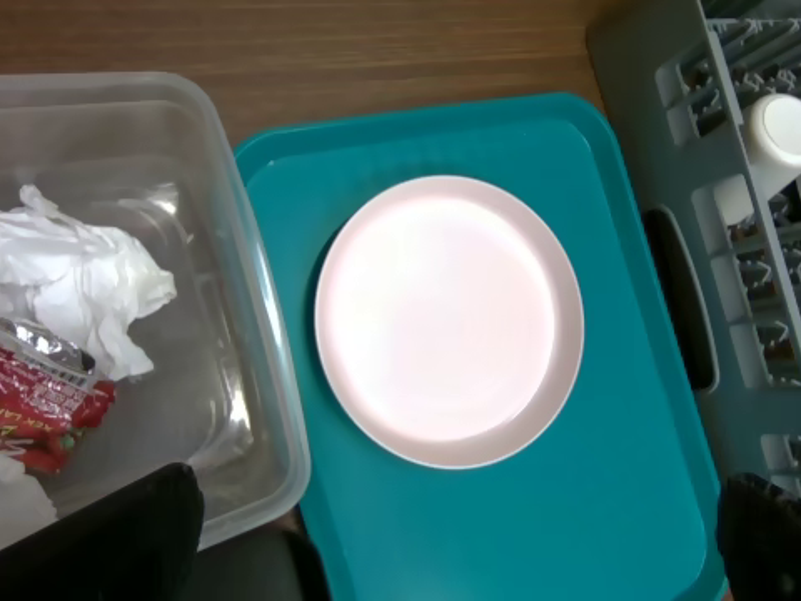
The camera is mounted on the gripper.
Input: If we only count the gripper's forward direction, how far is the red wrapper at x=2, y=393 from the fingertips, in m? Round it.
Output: Roughly 0.12 m.
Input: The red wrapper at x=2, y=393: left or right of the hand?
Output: Left, that's it.
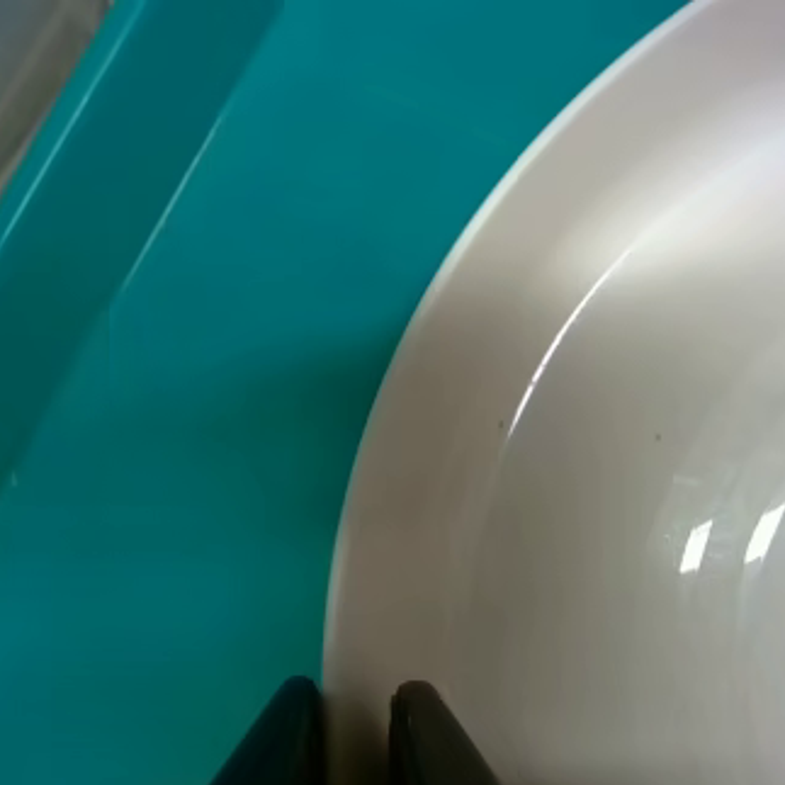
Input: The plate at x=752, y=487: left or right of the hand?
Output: Right, that's it.
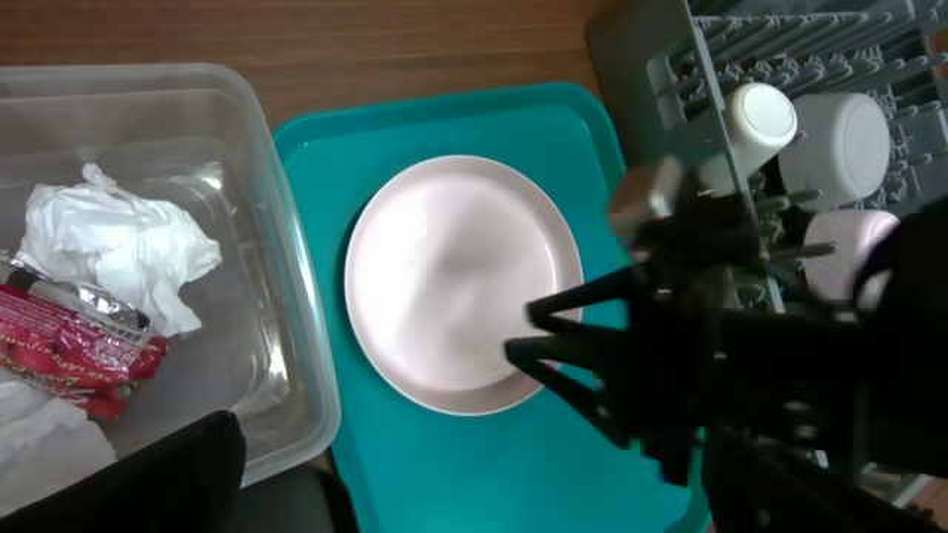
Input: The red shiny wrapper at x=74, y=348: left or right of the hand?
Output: Left, that's it.
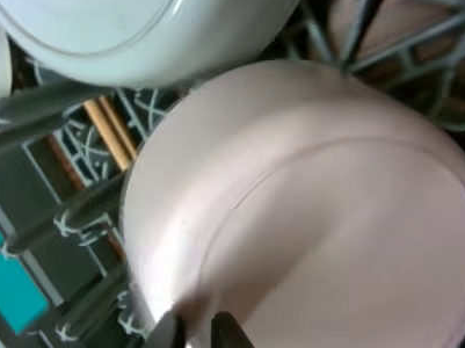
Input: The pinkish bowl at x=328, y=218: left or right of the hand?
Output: Right, that's it.
